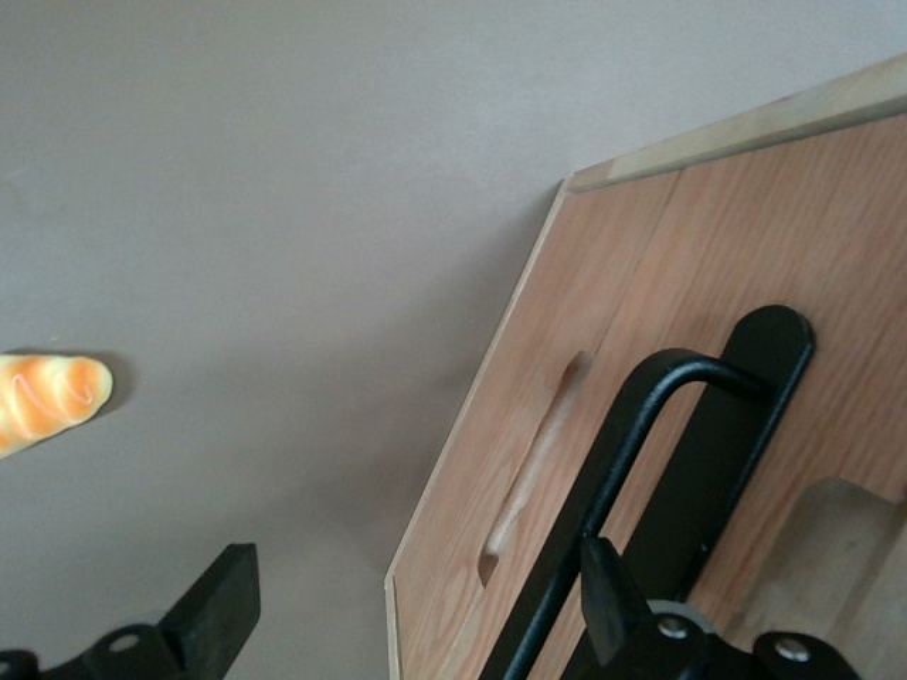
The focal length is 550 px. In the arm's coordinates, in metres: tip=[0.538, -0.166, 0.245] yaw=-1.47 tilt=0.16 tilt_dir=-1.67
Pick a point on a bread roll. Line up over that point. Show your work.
Bread roll: at (43, 398)
Spot straight below the gripper: (386, 360)
Gap right in the picture ≈ -0.205 m
Gap up in the picture ≈ -0.008 m
Picture right, in the arm's axes = (cos(yaw), sin(yaw)) = (cos(-1.47), sin(-1.47)) = (0.101, -0.995)
Picture up, in the arm's axes = (-sin(yaw), cos(yaw)) = (0.995, 0.101)
Move = gap right × picture right + gap up × picture up = -0.205 × (0.101, -0.995) + (-0.008) × (0.995, 0.101) = (-0.029, 0.203) m
New position = tip + move = (0.538, -0.166) + (-0.029, 0.203) = (0.509, 0.037) m
Length of the move = √((-0.029)² + 0.203²) = 0.205 m
Lined up already (within 0.02 m)? 0.205 ≥ 0.02, so no
